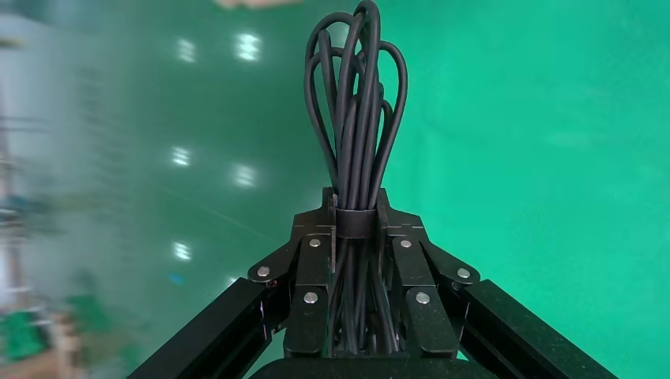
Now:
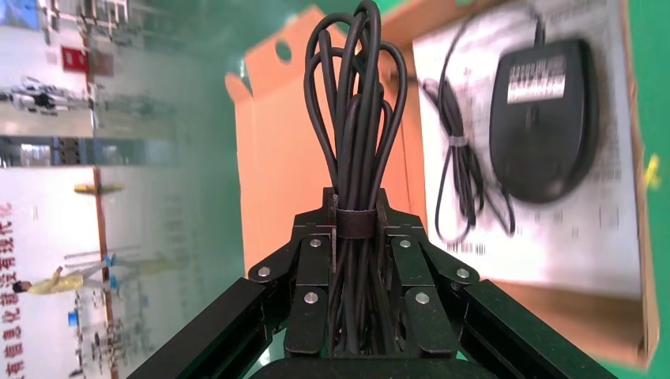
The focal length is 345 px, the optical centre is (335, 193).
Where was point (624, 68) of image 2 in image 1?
out of view
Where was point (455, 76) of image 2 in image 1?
out of view
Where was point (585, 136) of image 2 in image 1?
out of view
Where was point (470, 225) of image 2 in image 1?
out of view
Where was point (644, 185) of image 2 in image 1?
out of view
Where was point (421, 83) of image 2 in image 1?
out of view
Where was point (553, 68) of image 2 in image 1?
out of view
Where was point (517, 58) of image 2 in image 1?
out of view
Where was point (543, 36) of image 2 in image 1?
out of view
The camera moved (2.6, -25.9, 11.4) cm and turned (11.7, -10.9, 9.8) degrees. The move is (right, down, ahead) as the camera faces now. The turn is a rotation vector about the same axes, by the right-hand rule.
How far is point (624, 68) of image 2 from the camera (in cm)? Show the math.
In image 1: out of view, so can't triangulate
Depth ≈ 19.8 cm
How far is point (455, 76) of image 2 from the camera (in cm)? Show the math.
In image 1: out of view, so can't triangulate
Depth ≈ 27.6 cm
